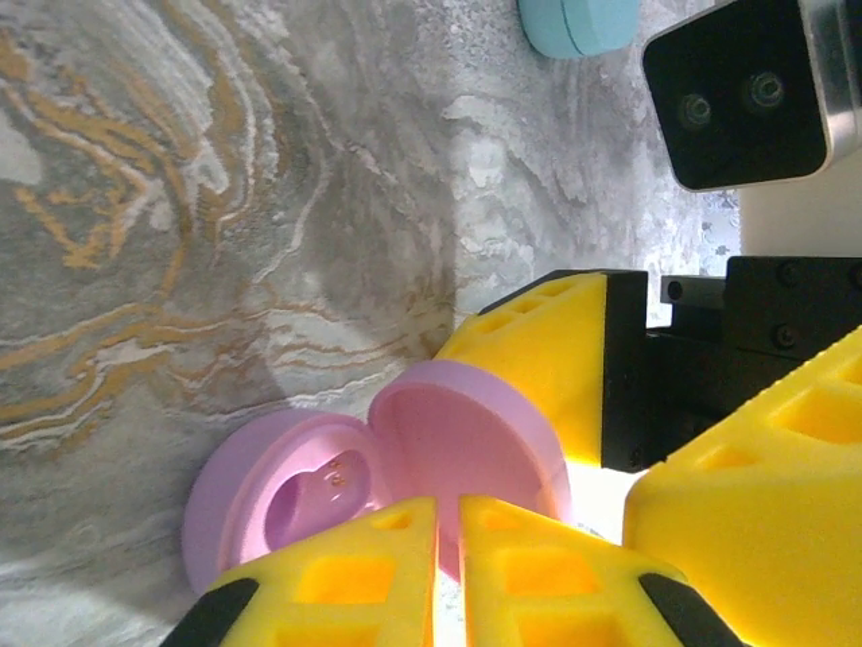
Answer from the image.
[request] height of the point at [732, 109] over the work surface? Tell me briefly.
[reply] Measured up from the work surface, the point at [732, 109] is at 7 centimeters.
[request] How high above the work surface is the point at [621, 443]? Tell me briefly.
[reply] The point at [621, 443] is 4 centimeters above the work surface.
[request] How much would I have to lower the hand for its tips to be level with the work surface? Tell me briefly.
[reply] To bring its tips level with the work surface, the hand must descend 4 centimeters.
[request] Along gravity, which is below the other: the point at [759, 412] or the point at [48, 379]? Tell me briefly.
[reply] The one that's lower is the point at [48, 379].
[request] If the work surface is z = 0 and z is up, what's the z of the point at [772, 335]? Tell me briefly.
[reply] Measured up from the work surface, the point at [772, 335] is at 8 centimeters.
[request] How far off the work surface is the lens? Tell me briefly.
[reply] The camera is 8 centimeters above the work surface.
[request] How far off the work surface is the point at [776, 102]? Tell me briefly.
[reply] The point at [776, 102] is 8 centimeters above the work surface.
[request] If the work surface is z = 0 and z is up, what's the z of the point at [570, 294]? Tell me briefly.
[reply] Measured up from the work surface, the point at [570, 294] is at 3 centimeters.
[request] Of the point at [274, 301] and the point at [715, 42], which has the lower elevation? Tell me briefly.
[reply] The one that's lower is the point at [274, 301].
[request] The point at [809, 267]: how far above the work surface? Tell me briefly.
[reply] The point at [809, 267] is 9 centimeters above the work surface.
